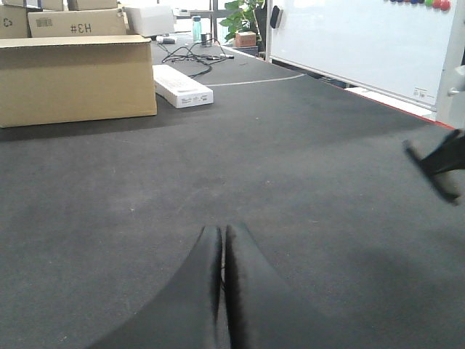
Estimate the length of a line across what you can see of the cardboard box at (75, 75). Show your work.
Physical size ≈ 24.2 cm
Edges: (74, 38), (78, 120)
Size in pixels = √((78 - 74)² + (120 - 38)²) = 82 px
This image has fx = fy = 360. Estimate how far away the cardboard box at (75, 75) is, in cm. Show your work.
Distance from the camera = focal length · physical size / size in pixels = 360 · 24.2 / 82 = 106.2 cm
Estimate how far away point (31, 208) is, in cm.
64.8
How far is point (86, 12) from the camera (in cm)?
107.3
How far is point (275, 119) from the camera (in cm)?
109.8
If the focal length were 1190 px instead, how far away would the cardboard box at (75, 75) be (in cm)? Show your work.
Distance from the camera = focal length · physical size / size in pixels = 1190 · 24.2 / 82 = 351.2 cm
